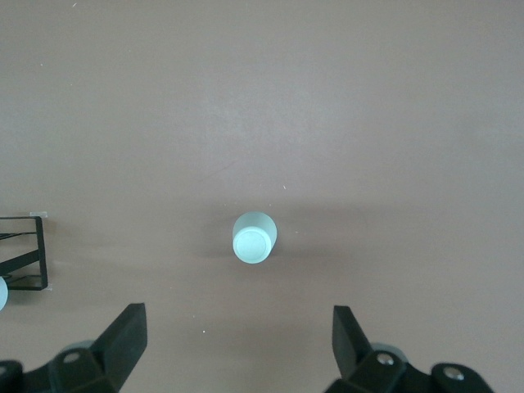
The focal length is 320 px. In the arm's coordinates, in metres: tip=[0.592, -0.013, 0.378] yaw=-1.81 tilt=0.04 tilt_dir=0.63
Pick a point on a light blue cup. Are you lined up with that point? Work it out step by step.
Light blue cup: at (255, 228)
Where the gripper would land: (262, 214)
Error right in the picture ≈ -0.008 m
Error up in the picture ≈ -0.012 m
Picture right, in the arm's axes = (cos(yaw), sin(yaw)) = (cos(-1.81), sin(-1.81)) = (-0.237, -0.972)
Picture up, in the arm's axes = (-sin(yaw), cos(yaw)) = (0.972, -0.237)
Move = error right × picture right + error up × picture up = -0.008 × (-0.237, -0.972) + (-0.012) × (0.972, -0.237) = (-0.010, 0.011) m
Goal = tip + move = (0.592, -0.013) + (-0.010, 0.011) = (0.582, -0.002) m
Distance to move = √((-0.010)² + 0.011²) = 0.015 m
Lined up (within 0.02 m)? 0.015 < 0.02, so yes
